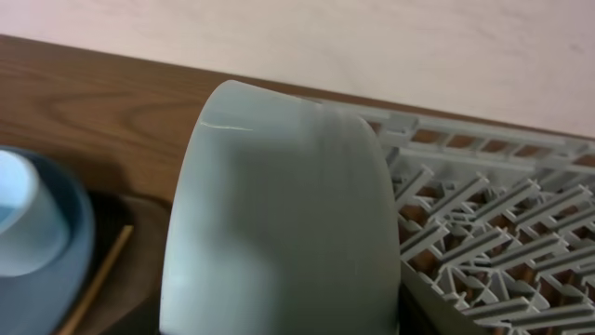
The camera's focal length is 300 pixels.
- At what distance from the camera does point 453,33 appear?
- 35.4 cm
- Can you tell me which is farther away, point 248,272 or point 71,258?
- point 71,258
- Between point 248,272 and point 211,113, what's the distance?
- 3.5 cm
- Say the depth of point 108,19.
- 36.9 cm
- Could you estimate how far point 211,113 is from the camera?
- 6.7 cm
